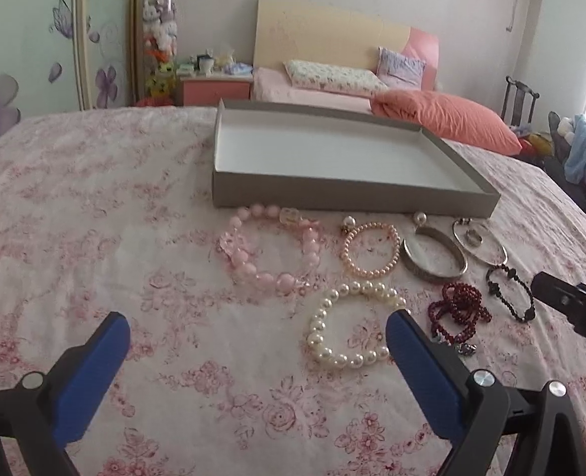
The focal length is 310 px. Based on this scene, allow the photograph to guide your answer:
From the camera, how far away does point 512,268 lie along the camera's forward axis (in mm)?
267

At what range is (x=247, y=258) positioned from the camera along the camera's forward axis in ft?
0.696

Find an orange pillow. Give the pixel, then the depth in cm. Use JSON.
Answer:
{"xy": [447, 115], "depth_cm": 118.2}

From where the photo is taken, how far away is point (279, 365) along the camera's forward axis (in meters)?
0.163

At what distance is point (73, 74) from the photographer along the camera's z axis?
1.024 meters

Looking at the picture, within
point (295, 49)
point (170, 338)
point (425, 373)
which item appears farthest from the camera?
point (295, 49)

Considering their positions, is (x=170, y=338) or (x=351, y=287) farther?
(x=351, y=287)

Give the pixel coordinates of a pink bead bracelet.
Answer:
[314, 253]

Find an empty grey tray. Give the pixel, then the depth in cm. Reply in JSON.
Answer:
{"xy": [361, 196], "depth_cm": 27.4}

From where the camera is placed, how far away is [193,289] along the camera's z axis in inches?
7.53

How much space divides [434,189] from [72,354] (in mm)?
308

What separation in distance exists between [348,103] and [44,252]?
1.752 m

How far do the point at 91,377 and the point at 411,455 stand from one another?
0.158 metres

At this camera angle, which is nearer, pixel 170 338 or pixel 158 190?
pixel 170 338

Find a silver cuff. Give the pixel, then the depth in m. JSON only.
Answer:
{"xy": [437, 271], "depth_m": 0.244}

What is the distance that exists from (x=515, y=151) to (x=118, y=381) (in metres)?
1.764

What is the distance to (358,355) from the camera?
6.61 inches

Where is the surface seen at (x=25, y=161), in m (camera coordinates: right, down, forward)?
(-0.332, -0.095, 0.269)

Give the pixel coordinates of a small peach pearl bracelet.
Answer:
[371,272]

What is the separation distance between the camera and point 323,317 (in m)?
0.189

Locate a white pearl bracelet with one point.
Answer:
(319,329)

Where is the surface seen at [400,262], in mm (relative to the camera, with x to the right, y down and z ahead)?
(90, 21, 246)

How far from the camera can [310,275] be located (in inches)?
8.62
